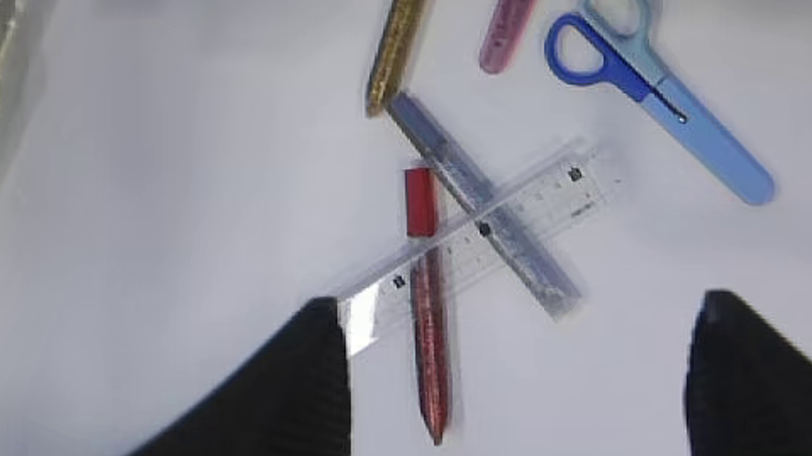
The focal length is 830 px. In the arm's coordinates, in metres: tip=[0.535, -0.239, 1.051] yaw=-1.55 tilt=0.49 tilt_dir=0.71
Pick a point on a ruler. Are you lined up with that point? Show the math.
Ruler: at (485, 234)
Where the gripper would land: (689, 166)
Offset right in the picture ≈ -0.091 m
Offset up in the picture ≈ -0.032 m
Picture right, in the arm's axes = (cos(yaw), sin(yaw)) = (cos(-1.55), sin(-1.55)) = (0.021, -1.000)
Picture up, in the arm's axes = (-sin(yaw), cos(yaw)) = (1.000, 0.021)
Move = offset right * picture right + offset up * picture up = -0.091 * (0.021, -1.000) + (-0.032) * (1.000, 0.021) = (-0.034, 0.090) m
New position = tip + move = (0.535, -0.239) + (-0.034, 0.090) = (0.501, -0.149) m
Distance to move = sqrt((-0.034)^2 + 0.090^2) = 0.096 m
Lined up (within 0.02 m)? 0.096 >= 0.02, so no
